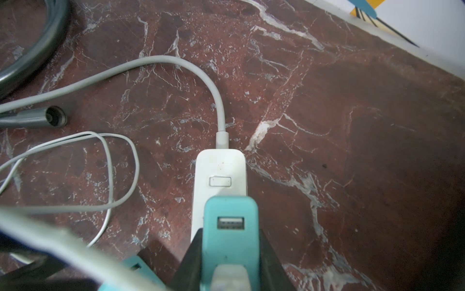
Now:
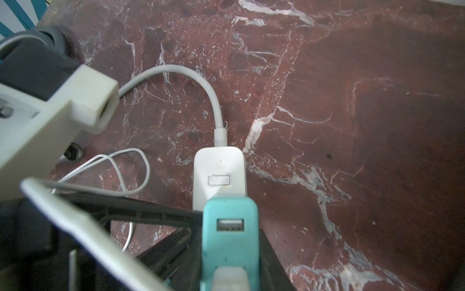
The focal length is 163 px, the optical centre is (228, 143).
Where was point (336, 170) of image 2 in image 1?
[329, 179]
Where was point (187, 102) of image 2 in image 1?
[196, 92]
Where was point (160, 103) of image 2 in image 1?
[167, 86]
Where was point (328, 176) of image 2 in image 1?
[321, 183]
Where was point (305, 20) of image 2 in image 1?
[316, 45]
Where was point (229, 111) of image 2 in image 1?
[238, 109]
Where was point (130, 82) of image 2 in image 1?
[136, 61]
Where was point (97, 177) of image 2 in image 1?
[80, 149]
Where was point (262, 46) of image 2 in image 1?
[276, 58]
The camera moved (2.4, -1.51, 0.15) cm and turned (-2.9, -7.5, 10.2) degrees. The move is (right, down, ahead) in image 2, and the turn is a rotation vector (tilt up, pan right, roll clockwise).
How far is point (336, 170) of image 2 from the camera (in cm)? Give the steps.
In image 1: (329, 179)
Lens distortion: small
Corrected for the turn = (329, 179) rotated by (2.9, 7.5, -10.2) degrees = (365, 152)
Disparity in x = 365 - 336 = 29 px
Pixels from centre = 365 - 228 = 137 px
Depth = (focal length * move right - pixels from centre * move ahead) / disparity = (163 * 2.4 - 137 * 0.15) / 29 = (391.2 - 20.55) / 29 = 370.65 / 29 = 12.8 cm
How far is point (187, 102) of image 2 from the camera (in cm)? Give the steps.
In image 1: (196, 92)
Lens distortion: small
Corrected for the turn = (196, 92) rotated by (2.9, 7.5, -10.2) degrees = (208, 89)
Disparity in x = 208 - 187 = 21 px
Pixels from centre = 208 - 228 = -20 px
Depth = (focal length * move right - pixels from centre * move ahead) / disparity = (163 * 2.4 - (-20) * 0.15) / 21 = (391.2 - (-3)) / 21 = 394.2 / 21 = 18.8 cm
